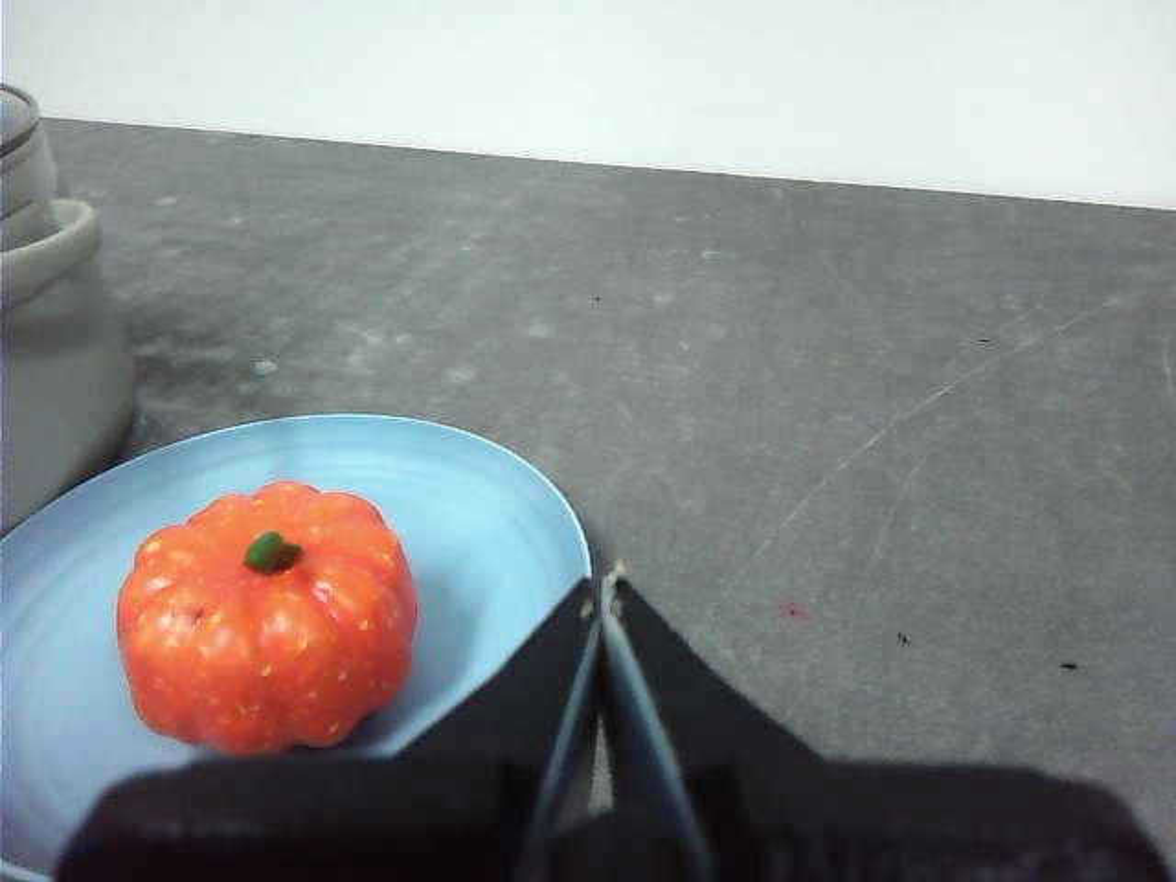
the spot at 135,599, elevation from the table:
5.6 cm
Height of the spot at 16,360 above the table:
8.4 cm
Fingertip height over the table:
11.9 cm
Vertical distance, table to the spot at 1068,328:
0.0 cm
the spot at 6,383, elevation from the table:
7.8 cm
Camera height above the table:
21.5 cm
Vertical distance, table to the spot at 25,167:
13.2 cm
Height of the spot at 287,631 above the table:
5.4 cm
